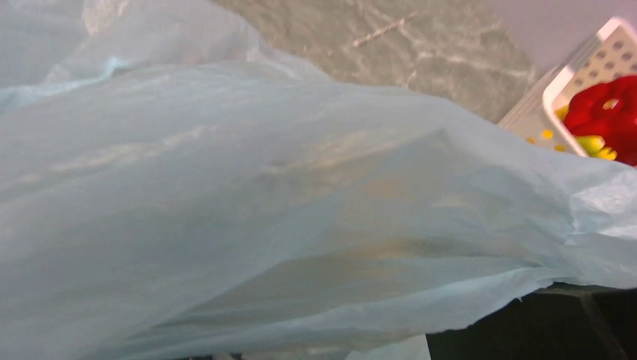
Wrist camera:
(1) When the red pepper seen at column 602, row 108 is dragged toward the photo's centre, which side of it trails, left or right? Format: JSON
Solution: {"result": "right"}
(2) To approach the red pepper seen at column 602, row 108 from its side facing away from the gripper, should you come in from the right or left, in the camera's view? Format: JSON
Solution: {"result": "right"}
